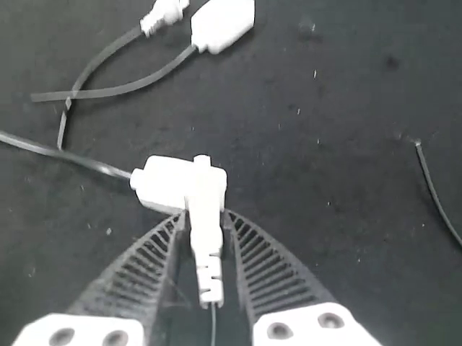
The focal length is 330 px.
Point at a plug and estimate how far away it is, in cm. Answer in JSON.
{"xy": [220, 21], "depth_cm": 26.0}
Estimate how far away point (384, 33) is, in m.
0.270
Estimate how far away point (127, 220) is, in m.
0.199
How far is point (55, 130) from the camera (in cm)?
22.8
